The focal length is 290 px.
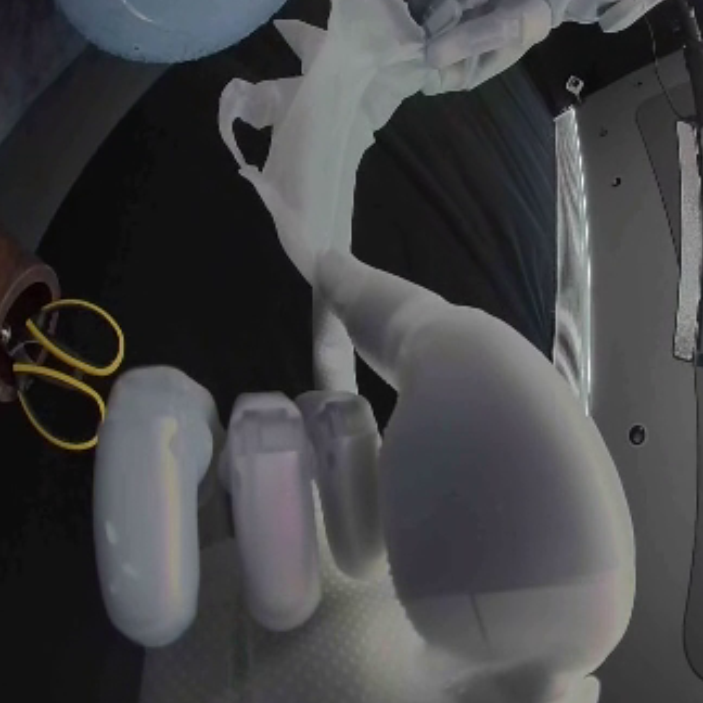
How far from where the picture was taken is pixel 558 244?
5.336ft

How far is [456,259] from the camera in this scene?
1.028 meters

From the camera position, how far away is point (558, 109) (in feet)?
6.446

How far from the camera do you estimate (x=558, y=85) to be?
5.950 ft
